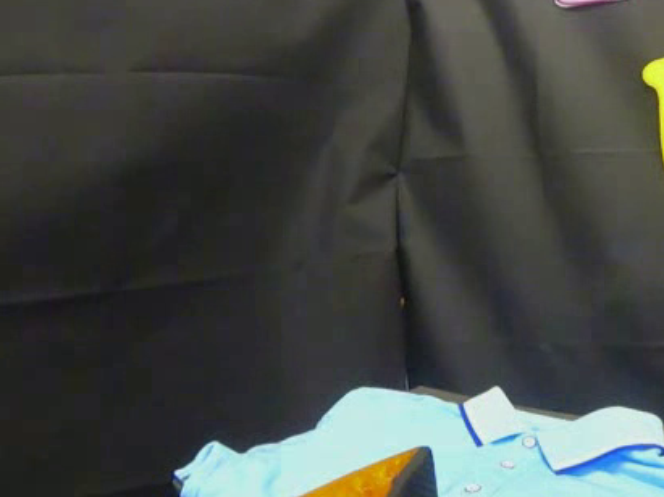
the point at x=188, y=475 vs the point at x=327, y=213 closest: The point at x=188, y=475.
straight-line distance the point at x=220, y=362 to the point at x=225, y=368: 1.4 cm.
the point at x=220, y=362 observed depth: 83.6 cm.
the point at x=449, y=58 depth: 94.4 cm.
camera range to the point at x=225, y=368: 83.9 cm.
depth at the point at x=254, y=415: 85.3 cm.
the point at x=542, y=313 camera depth: 88.1 cm.
